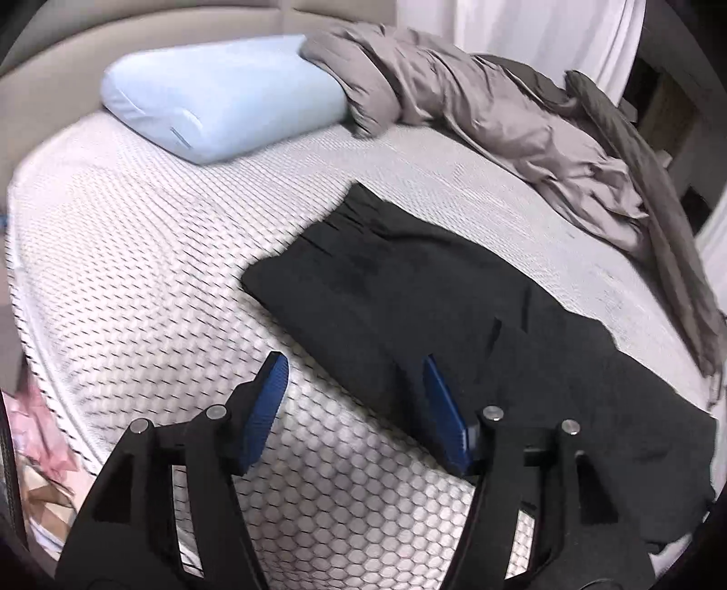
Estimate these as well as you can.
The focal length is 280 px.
Which is closest to the camera between the spot at 589,194 and the pillow near 223,114? Answer: That's the pillow near 223,114.
Which is closest to the camera between the spot at 206,417 and the spot at 556,244? Answer: That's the spot at 206,417.
Which is closest to the camera between the spot at 598,309 and the spot at 553,223? Answer: That's the spot at 598,309.
Which is closest to the camera between the spot at 254,181 and the spot at 468,209? Answer: That's the spot at 254,181.
dist the pillow near 223,114 to the spot at 553,223? No need to be exact. Answer: The distance is about 625 millimeters.
